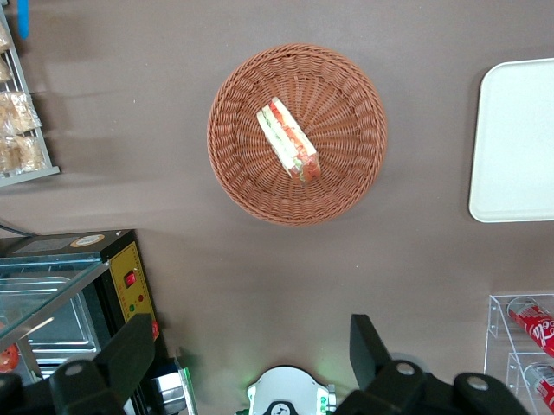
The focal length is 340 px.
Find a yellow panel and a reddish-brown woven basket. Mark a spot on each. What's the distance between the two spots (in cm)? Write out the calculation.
Yellow panel: at (130, 284), depth ≈ 65.3 cm
Reddish-brown woven basket: at (234, 164), depth ≈ 60.4 cm
Gap across the image ≈ 30.8 cm
Depth gap = 65.3 - 60.4 = 4.9 cm
Total distance = √(gap across the image² + depth gap²) = √(30.8² + 4.9²) = 31.2 cm
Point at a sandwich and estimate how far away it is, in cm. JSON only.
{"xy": [288, 138], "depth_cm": 51.6}
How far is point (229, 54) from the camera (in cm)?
56.9
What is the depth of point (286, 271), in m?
0.683
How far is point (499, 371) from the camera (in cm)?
69.3
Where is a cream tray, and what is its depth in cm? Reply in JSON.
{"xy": [520, 138], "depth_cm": 55.6}
